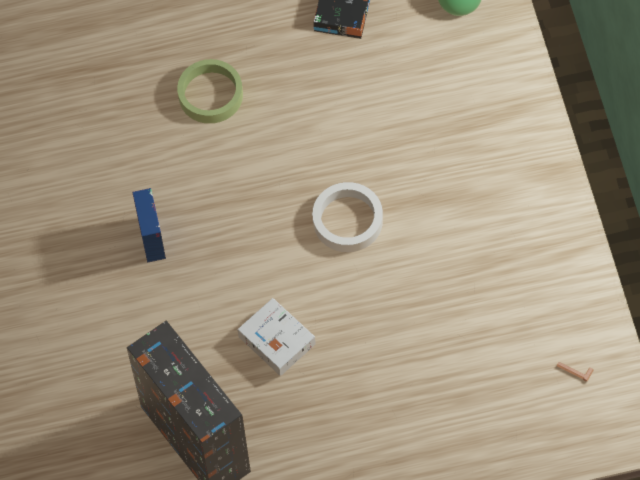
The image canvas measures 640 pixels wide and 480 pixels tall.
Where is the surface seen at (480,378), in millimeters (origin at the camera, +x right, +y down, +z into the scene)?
(218, 188, 3377)

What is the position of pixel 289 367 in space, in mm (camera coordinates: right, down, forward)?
(-42, 174, 3389)

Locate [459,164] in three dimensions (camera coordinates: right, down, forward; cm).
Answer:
(19.8, -10.7, 352.3)

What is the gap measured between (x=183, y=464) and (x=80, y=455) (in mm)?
140

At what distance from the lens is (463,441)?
3.337 m

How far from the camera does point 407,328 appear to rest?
3.413 meters

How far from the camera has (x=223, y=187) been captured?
351.8cm

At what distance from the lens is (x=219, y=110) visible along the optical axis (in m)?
3.546

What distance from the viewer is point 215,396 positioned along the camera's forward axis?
124.26 inches

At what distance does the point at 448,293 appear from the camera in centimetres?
343.5

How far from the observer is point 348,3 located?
361.5cm

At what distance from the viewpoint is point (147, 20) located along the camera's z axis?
3644mm

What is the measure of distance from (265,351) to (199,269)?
0.170 m

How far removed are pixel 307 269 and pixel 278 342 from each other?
0.432 feet

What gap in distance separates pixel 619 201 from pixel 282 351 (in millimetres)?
1067

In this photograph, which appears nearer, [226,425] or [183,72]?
[226,425]

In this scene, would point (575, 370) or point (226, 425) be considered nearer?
point (226, 425)

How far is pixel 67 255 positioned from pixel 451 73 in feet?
2.015

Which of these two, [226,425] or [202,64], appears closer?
[226,425]

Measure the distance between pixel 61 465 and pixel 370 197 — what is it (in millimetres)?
571

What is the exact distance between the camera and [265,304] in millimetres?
3405
